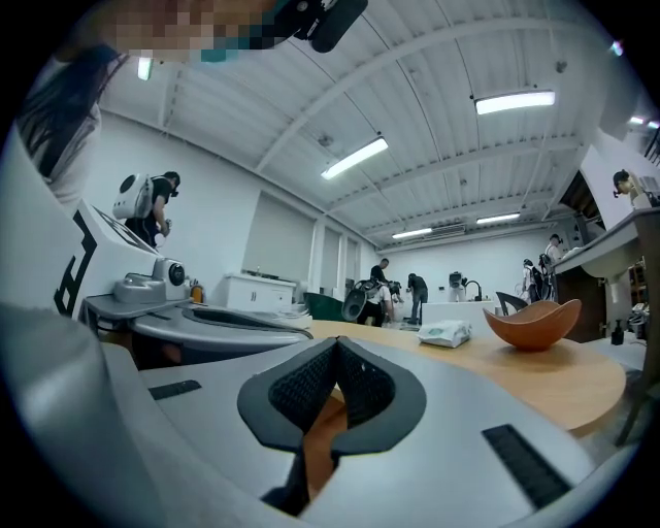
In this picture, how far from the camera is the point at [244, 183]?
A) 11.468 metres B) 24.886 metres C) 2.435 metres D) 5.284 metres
C

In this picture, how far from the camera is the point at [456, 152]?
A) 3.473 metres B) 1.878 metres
B

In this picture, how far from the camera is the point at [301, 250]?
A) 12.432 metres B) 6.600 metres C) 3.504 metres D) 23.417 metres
C

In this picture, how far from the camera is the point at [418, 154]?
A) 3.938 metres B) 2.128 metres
B

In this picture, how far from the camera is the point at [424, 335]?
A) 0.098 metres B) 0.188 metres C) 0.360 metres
C

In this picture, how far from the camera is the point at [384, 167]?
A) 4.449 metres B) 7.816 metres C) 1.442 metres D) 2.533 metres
D

